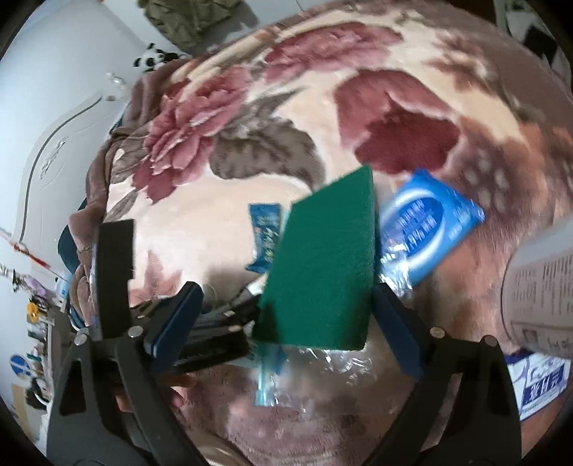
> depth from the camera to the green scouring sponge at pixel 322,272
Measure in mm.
152 mm
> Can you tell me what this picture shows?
A black gripper reaches toward a green block-like object among blue-and-white packets on a patterned cloth.
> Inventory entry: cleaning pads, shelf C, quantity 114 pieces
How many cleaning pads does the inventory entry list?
The entry lists 114 pieces.
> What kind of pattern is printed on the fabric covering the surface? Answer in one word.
Floral
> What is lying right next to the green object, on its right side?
A blue and white packet is lying next to the green object on its right.
